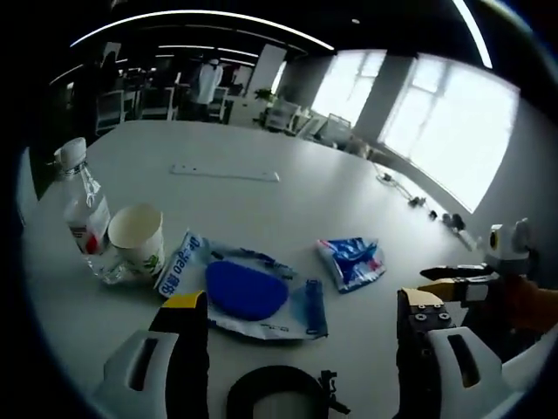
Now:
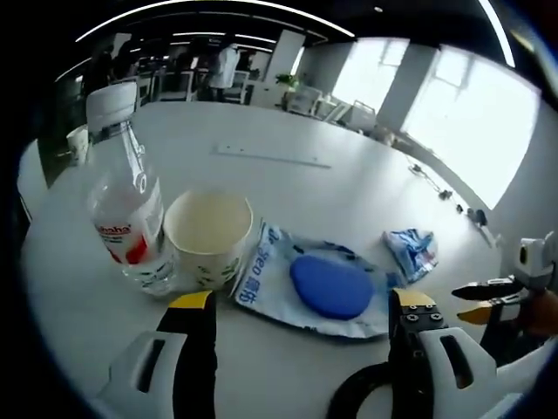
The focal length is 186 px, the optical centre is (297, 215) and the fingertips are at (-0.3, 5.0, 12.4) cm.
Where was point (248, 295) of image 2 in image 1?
[168, 288]
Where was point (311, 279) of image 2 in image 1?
[222, 281]
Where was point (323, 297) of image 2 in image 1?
[230, 297]
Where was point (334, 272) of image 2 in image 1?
[247, 277]
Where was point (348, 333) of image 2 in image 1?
[246, 332]
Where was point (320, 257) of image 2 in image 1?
[238, 263]
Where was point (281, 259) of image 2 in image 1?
[199, 262]
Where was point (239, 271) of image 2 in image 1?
[162, 268]
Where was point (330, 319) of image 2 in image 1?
[235, 318]
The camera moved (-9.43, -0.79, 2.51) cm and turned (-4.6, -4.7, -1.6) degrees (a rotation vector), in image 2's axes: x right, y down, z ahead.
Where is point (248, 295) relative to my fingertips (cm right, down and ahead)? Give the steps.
Match in image 1: (168, 288)
Lens distortion: too large to triangulate
Estimated depth ≈ 16.2 cm
Right of the camera ≈ -4.7 cm
Down from the camera ≈ 7.6 cm
From the fingertips = (right, down, depth) − fingertips = (-4.7, 7.6, 16.2) − (-0.3, 5.0, 12.4) = (-4.4, 2.6, 3.8) cm
Between the fingers? no
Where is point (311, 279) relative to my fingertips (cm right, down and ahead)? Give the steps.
Match in image 1: (222, 281)
Lens distortion: too large to triangulate
Estimated depth ≈ 19.7 cm
Right of the camera ≈ 1.6 cm
Down from the camera ≈ 7.1 cm
From the fingertips = (right, down, depth) − fingertips = (1.6, 7.1, 19.7) − (-0.3, 5.0, 12.4) = (1.9, 2.1, 7.3) cm
Between the fingers? no
